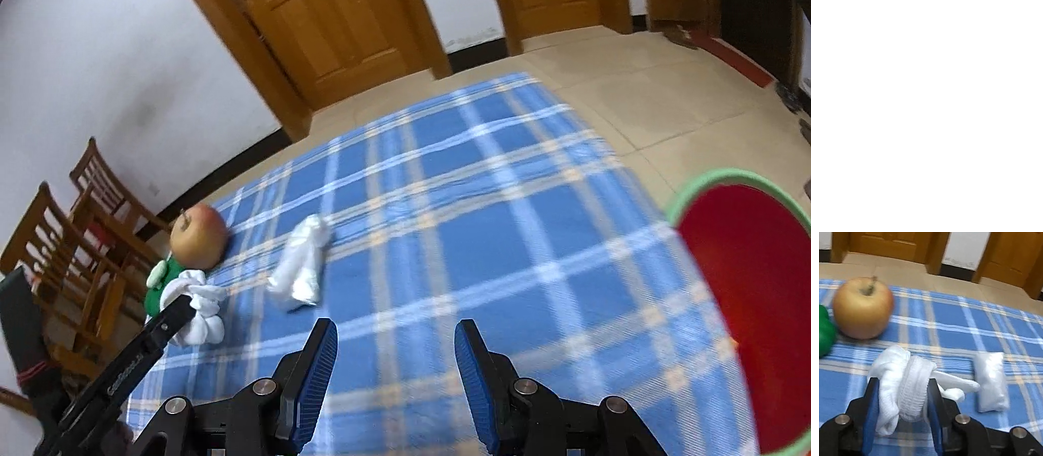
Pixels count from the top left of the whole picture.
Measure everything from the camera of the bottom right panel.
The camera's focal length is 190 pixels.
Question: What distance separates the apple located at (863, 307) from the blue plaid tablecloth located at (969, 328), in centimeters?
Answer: 16.2 cm.

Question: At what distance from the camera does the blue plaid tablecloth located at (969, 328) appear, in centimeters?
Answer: 27.7 cm.

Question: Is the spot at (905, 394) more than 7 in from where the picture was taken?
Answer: No.

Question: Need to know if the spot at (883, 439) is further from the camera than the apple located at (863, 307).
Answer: No.

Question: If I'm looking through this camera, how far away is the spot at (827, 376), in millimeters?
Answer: 161 mm.

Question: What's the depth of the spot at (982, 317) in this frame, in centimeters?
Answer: 31.1 cm.

